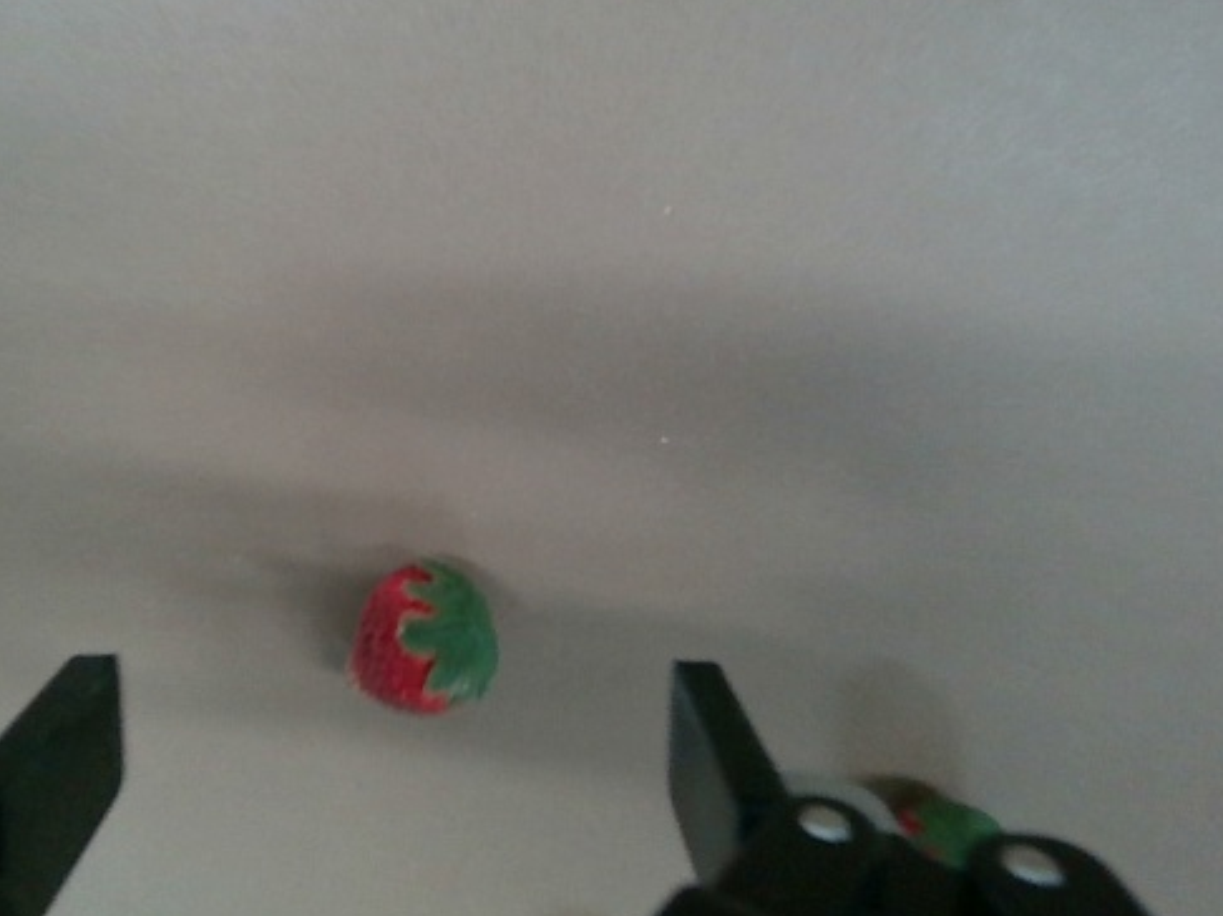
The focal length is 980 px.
check: width of the strawberry < 5 centimeters?
Answer:
yes
